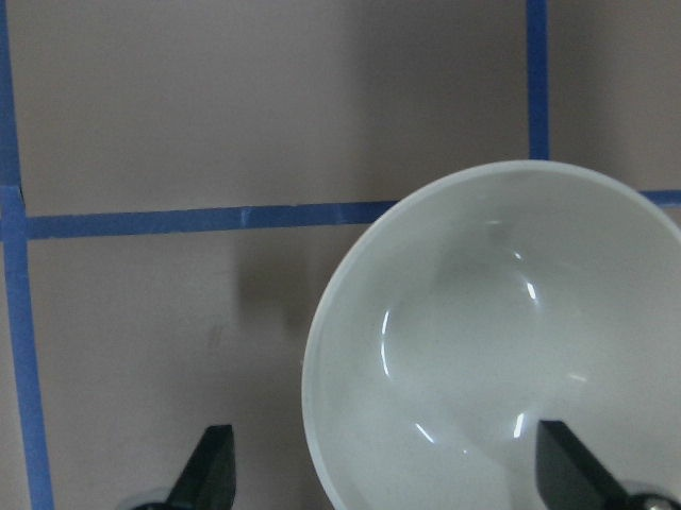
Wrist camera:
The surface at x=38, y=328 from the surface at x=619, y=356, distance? roughly 25.2 cm
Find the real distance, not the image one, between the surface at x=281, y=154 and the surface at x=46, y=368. I'd say 14.0 cm.
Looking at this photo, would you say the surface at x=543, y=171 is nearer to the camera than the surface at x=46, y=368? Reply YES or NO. YES.
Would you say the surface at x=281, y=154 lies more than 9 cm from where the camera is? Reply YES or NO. YES.
